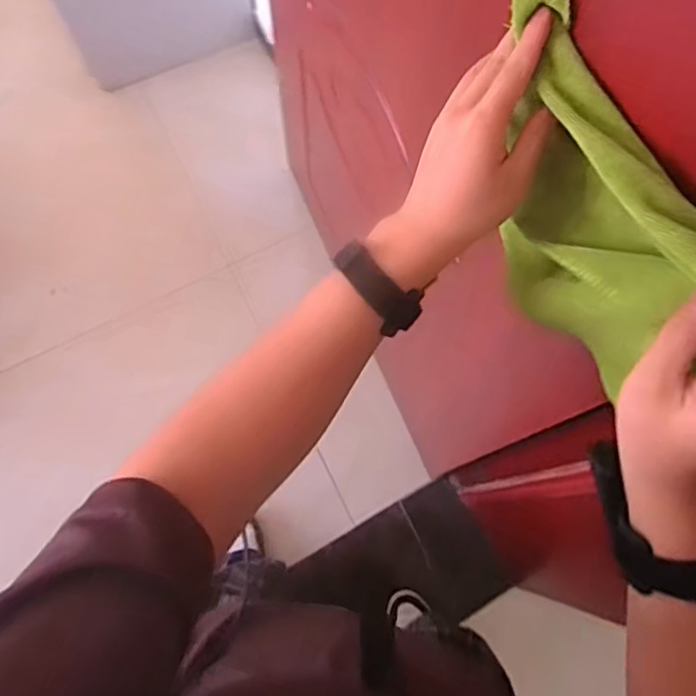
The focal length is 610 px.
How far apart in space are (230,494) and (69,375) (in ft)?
5.083

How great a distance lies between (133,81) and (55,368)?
0.857m

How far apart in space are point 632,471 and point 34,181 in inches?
69.07

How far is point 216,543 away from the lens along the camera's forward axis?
1.269 feet

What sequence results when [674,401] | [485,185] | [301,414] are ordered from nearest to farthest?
[674,401], [485,185], [301,414]

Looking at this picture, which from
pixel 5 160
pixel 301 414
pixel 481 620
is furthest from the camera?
pixel 5 160

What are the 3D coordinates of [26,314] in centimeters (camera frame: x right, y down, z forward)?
(-85.4, -10.8, 165.1)

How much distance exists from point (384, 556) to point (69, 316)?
1018mm

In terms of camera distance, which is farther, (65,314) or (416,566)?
(65,314)

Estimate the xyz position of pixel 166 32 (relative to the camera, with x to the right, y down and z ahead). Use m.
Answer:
(-0.542, -0.946, 1.671)

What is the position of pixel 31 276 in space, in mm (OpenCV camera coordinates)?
(-864, -211, 1674)

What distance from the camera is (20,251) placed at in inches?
65.46

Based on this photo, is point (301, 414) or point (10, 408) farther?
point (10, 408)

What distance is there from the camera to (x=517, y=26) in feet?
1.126

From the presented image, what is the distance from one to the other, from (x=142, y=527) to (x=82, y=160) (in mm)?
1664

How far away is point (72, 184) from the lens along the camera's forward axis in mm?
1724

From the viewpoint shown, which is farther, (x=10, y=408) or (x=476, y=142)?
(x=10, y=408)

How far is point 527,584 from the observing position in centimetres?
144.2

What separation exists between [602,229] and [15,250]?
5.491 feet

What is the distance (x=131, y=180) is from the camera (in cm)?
179.3

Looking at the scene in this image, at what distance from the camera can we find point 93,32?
1580 mm

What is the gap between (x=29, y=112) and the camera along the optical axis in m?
1.621

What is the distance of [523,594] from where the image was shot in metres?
1.440
